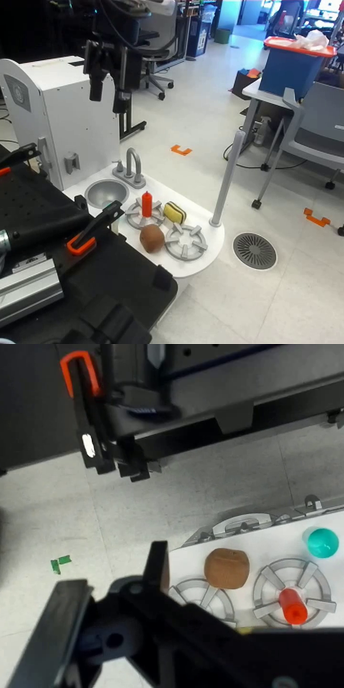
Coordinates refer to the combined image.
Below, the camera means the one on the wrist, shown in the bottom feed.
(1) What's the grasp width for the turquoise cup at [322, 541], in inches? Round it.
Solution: 2 inches or so.
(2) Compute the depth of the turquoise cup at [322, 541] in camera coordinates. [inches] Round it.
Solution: Looks like 22 inches.
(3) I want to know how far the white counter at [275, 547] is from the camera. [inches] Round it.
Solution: The white counter at [275, 547] sits about 24 inches away.
